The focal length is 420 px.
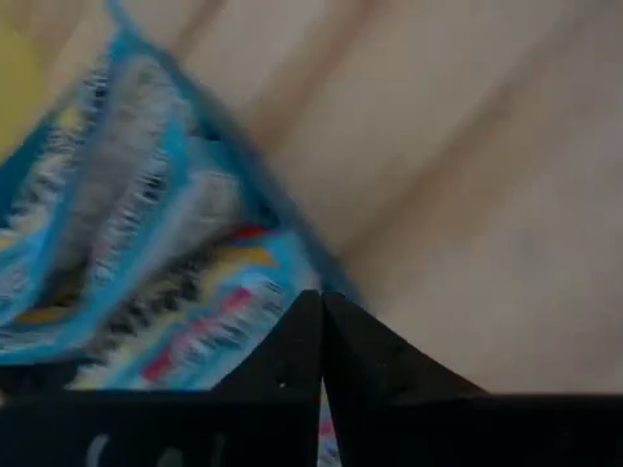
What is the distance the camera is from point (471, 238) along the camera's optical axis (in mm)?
220

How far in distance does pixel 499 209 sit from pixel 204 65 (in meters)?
0.173

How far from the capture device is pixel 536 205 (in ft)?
0.699

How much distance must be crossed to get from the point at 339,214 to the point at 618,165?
5.25 inches

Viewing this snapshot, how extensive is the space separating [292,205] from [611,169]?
155 mm

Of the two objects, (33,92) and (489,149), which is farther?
(33,92)

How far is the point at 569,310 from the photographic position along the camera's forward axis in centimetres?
21.8

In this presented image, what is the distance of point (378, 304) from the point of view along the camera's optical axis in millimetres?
233

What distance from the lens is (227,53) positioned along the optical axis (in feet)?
0.738

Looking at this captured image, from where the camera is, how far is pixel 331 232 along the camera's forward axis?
0.231 metres

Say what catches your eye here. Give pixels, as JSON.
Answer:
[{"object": "blue packets", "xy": [101, 253]}]

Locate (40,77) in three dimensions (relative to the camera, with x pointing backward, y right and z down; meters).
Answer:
(-0.244, -0.164, -0.095)

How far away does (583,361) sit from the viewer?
221mm

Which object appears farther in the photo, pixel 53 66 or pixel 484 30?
pixel 53 66

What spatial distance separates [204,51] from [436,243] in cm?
16.2

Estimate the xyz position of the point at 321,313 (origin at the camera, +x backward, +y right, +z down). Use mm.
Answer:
(-89, 2, 17)

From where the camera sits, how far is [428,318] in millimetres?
230
